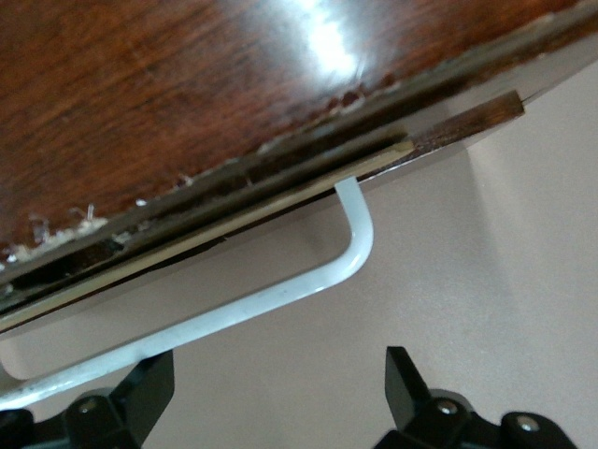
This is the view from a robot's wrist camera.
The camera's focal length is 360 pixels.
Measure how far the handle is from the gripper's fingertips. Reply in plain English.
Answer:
The distance separating the handle from the fingertips is 3.8in.
